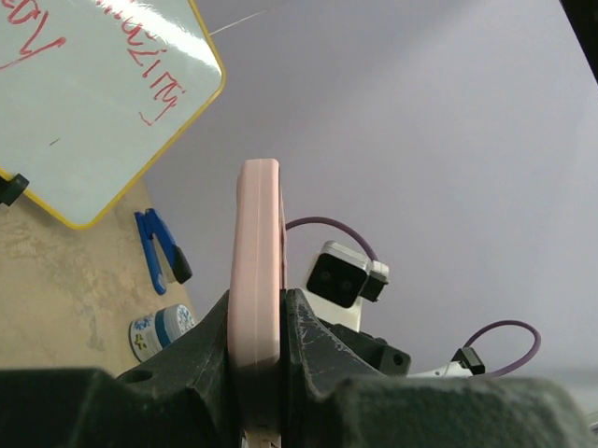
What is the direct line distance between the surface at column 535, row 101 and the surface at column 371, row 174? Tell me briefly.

About 35.8 centimeters, straight-line.

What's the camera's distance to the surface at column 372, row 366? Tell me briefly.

Maybe 28.8 centimeters.

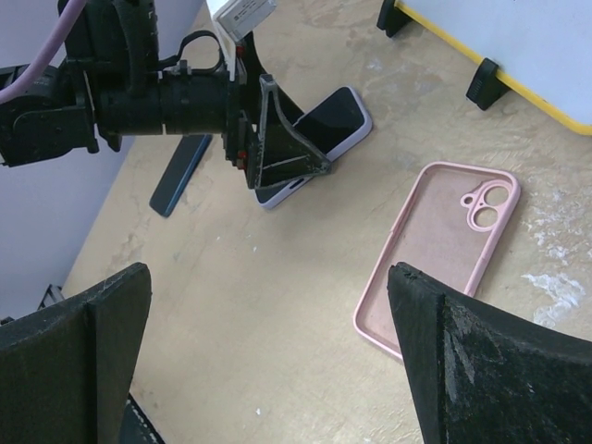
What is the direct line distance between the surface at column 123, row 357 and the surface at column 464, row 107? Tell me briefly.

About 32.5 centimeters, straight-line.

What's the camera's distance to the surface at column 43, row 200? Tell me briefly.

Maybe 73.3 centimeters.

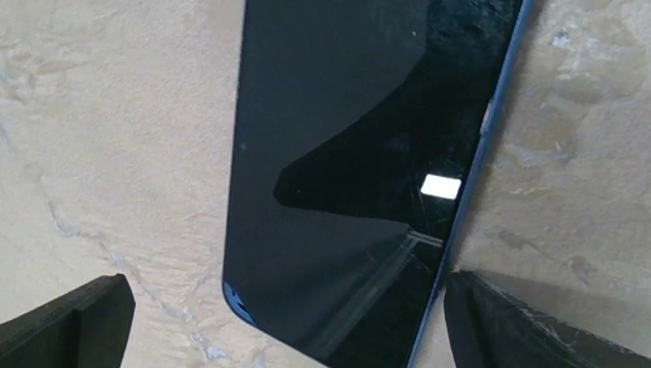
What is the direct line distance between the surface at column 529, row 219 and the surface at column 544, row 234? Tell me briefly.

About 0.5 centimeters, straight-line.

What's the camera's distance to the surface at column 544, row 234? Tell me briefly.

Maybe 13.6 centimeters.

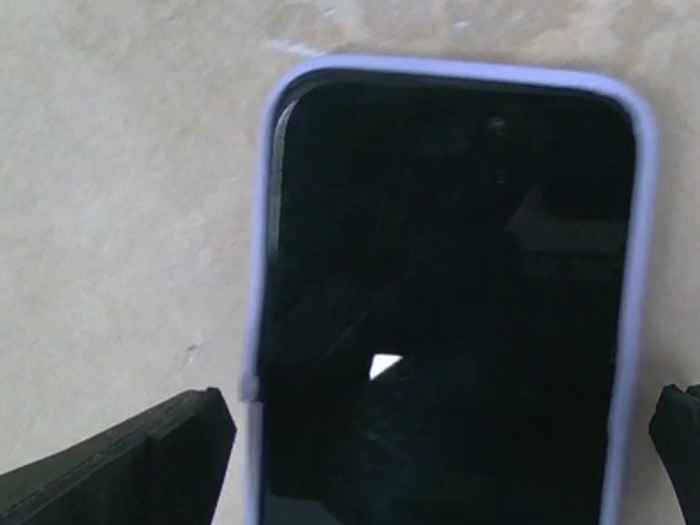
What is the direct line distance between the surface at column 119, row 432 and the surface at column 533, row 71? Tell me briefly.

About 9.6 centimeters, straight-line.

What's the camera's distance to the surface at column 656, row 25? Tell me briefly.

Maybe 13.6 centimeters.

